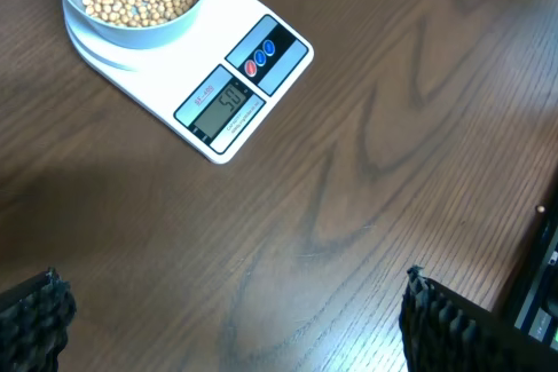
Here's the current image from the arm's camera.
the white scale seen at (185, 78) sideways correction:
left by 5 cm
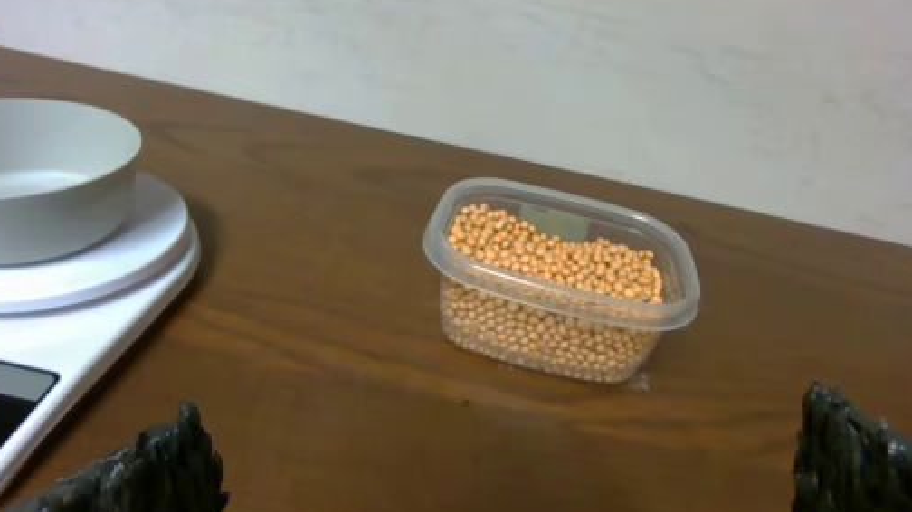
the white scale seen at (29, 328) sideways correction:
left by 23 cm
